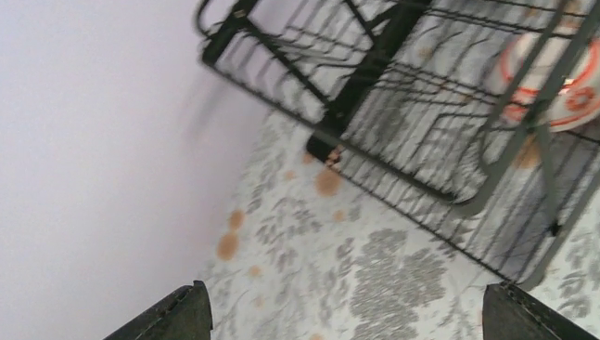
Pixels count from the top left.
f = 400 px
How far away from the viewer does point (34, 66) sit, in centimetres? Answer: 40.8 centimetres
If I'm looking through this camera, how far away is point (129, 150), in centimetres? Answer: 49.4 centimetres
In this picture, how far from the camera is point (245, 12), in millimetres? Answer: 354 millimetres
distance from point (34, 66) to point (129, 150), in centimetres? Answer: 12.8 centimetres
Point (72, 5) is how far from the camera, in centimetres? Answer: 42.2 centimetres
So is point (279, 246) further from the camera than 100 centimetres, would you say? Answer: No
